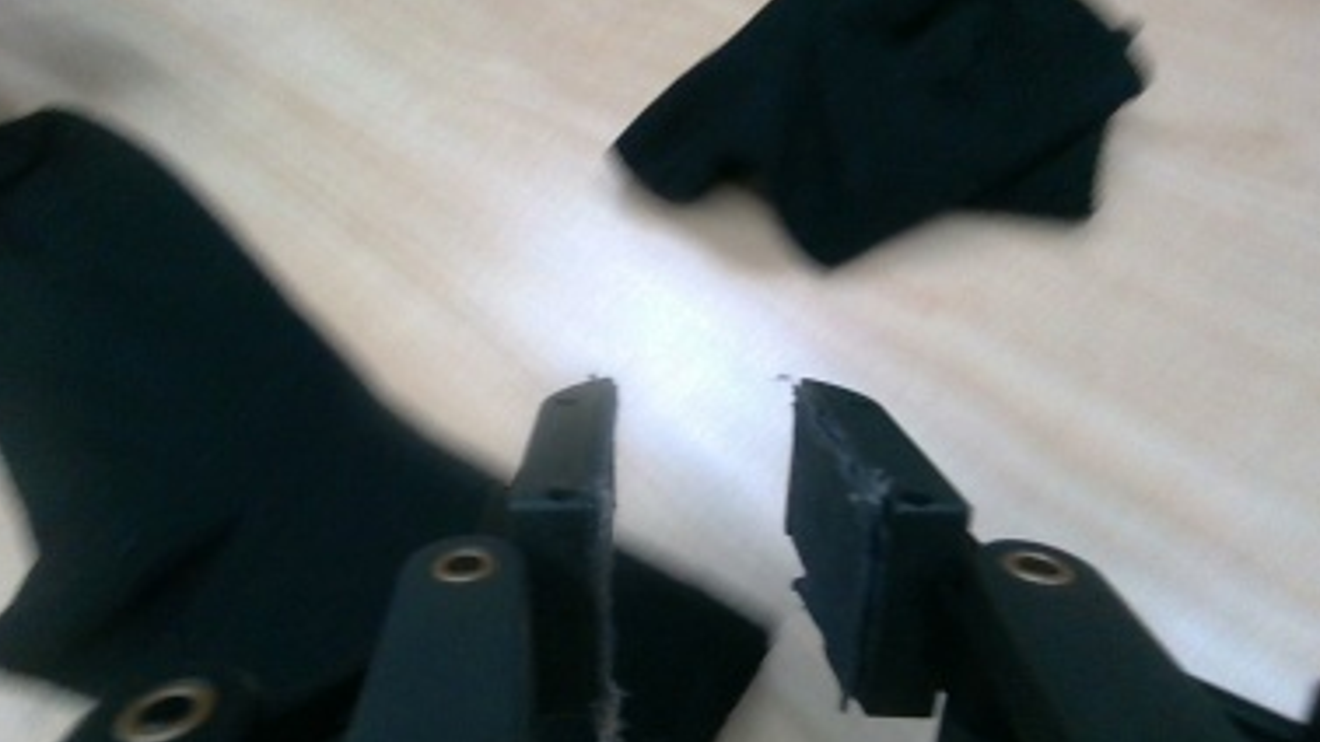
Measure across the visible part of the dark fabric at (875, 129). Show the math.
True size ≈ 11.2 cm
Endpoints: (628, 129), (1101, 129)
Size in pixels = 1101 - 628 = 473 px
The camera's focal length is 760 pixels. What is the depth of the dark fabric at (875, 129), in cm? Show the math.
Distance = focal length × true size / size in pixels = 760 × 11.2 / 473 = 18.0 cm
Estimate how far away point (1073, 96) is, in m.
0.18
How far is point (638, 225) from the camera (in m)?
0.20
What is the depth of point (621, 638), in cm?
13.0
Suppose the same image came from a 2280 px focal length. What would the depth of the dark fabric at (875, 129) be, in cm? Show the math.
Distance = focal length × true size / size in pixels = 2280 × 11.2 / 473 = 54.0 cm
